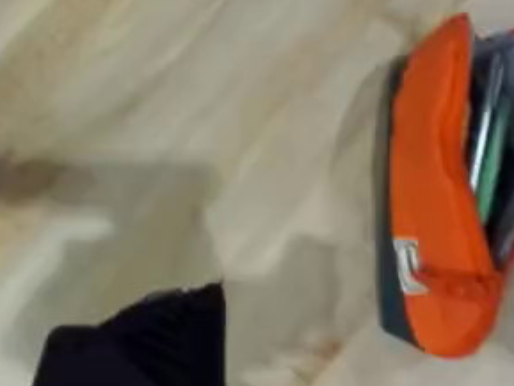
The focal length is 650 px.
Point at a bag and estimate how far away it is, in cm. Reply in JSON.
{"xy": [449, 249], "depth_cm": 40.8}
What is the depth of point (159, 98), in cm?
45.8
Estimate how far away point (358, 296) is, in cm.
47.7
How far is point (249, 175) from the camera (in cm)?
46.6
